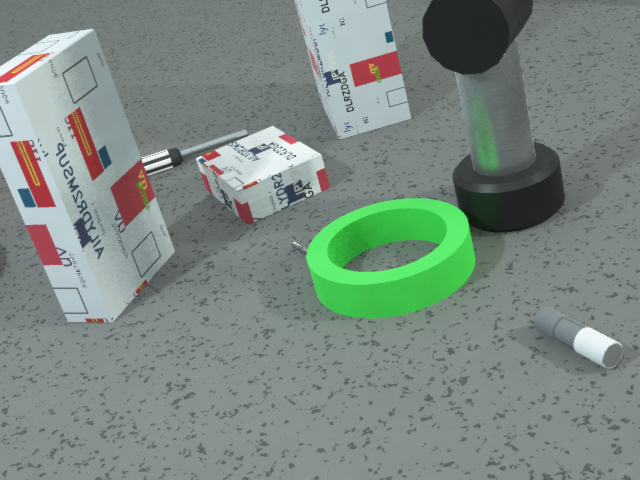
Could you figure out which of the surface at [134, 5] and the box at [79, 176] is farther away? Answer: the surface at [134, 5]
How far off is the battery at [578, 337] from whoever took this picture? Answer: approximately 50.3 cm
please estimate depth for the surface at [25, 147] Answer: approximately 60.3 cm
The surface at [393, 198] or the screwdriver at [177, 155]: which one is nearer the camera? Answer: the surface at [393, 198]
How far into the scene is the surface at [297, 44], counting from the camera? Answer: approximately 109.9 cm
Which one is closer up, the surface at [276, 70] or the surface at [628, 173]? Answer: the surface at [628, 173]
